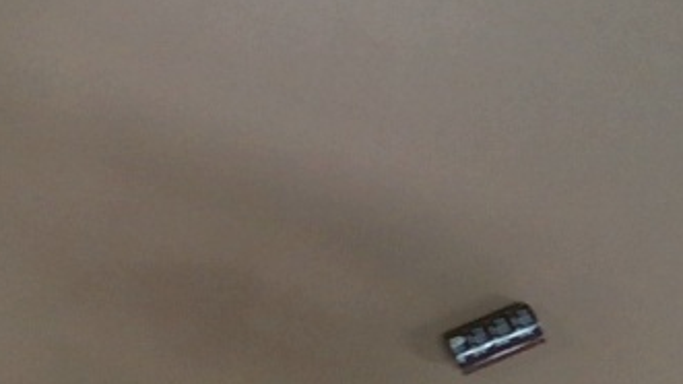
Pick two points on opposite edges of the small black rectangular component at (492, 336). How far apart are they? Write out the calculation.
Real size ≈ 6.3 cm
Opposite edges: (452, 354), (537, 318)
Size in pixels = √((537 − 452)² + (354 − 318)²) = 92 px
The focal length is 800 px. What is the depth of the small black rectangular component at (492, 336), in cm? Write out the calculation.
Distance = focal length × real size / size in pixels = 800 × 6.3 / 92 = 54.8 cm
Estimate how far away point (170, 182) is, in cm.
56.9
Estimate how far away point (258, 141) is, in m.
0.559
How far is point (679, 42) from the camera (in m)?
0.528
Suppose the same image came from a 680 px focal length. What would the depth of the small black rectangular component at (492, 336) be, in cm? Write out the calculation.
Distance = focal length × real size / size in pixels = 680 × 6.3 / 92 = 46.6 cm
